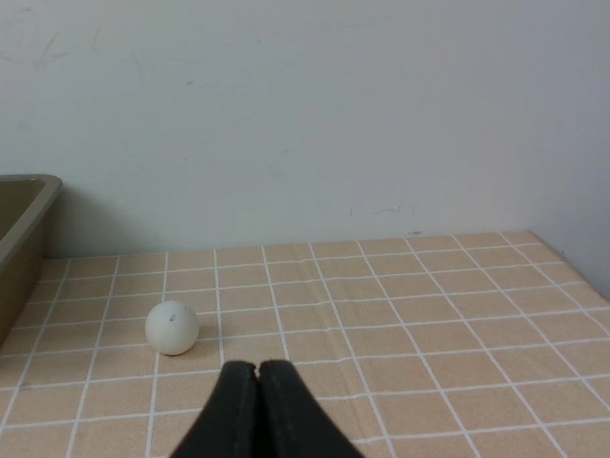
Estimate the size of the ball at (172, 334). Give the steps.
Real size ~ 3.9 cm
Edges: (172, 300), (172, 354)
Size in pixels = 354 - 300 = 54 px
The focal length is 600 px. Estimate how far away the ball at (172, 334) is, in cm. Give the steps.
Distance from the camera = focal length * real size / size in pixels = 600 * 3.9 / 54 = 43.3 cm
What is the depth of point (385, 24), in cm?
52.0
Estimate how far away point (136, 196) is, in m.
0.583
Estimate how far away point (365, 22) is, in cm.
51.9
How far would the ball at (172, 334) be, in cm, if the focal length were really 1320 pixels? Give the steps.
Distance from the camera = focal length * real size / size in pixels = 1320 * 3.9 / 54 = 95.3 cm
